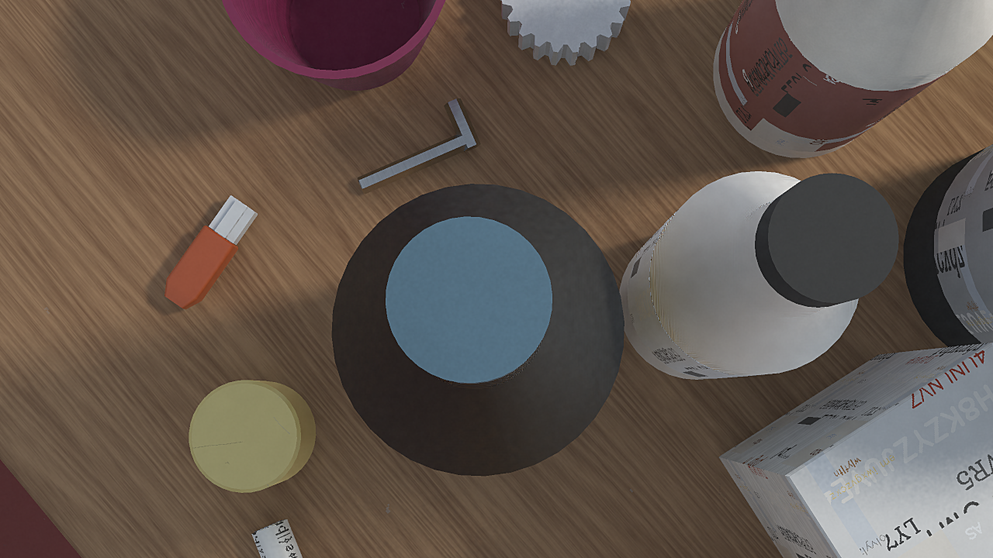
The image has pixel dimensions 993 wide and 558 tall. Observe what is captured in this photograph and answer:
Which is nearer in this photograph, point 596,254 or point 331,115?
point 596,254

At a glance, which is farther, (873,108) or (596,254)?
(873,108)

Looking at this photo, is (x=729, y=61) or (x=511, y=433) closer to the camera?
(x=511, y=433)

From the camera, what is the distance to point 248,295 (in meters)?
0.560

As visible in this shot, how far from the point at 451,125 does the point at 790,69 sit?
154mm

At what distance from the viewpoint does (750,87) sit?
0.510m

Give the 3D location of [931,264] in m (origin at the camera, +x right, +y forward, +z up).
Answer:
(0.159, 0.526, 0.005)

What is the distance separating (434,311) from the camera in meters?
0.258

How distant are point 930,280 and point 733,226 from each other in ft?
0.572

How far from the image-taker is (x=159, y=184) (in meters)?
0.564

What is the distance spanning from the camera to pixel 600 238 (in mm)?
562

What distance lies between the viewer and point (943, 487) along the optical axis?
42.4 centimetres

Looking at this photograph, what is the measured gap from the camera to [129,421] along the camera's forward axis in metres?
0.556

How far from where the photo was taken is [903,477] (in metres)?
0.425

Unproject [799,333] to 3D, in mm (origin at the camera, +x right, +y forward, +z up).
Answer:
(83, 393, -15)

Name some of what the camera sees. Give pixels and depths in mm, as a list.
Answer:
- bottle [756,273]: 354 mm

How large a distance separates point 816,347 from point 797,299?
0.253 feet

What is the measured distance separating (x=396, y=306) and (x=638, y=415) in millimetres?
311
